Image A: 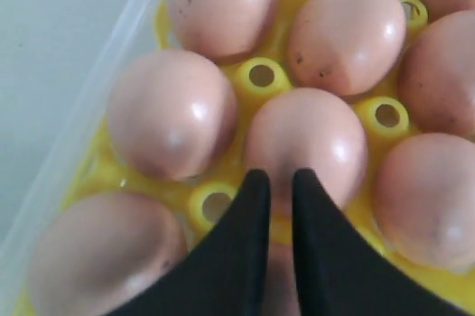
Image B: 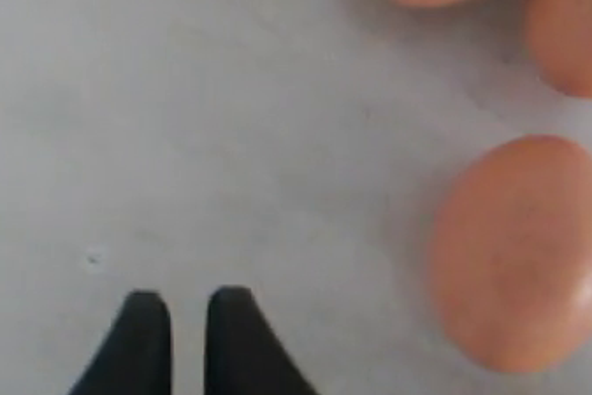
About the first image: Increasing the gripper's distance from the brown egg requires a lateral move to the right.
